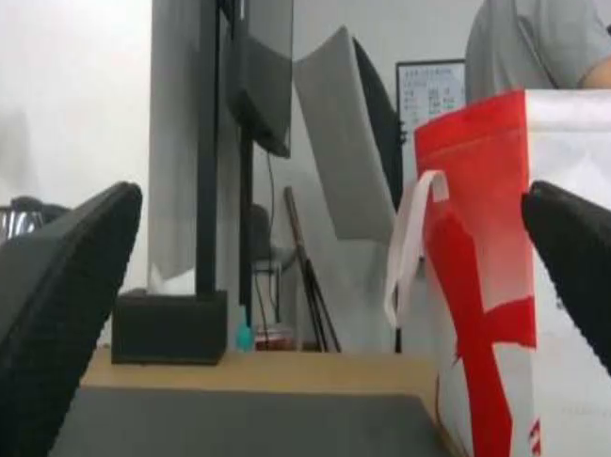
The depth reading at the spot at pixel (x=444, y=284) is 45 cm.
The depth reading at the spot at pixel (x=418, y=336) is 310 cm.
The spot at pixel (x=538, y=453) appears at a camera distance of 36 cm.
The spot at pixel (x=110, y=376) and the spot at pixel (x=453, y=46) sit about 280 cm from each other.
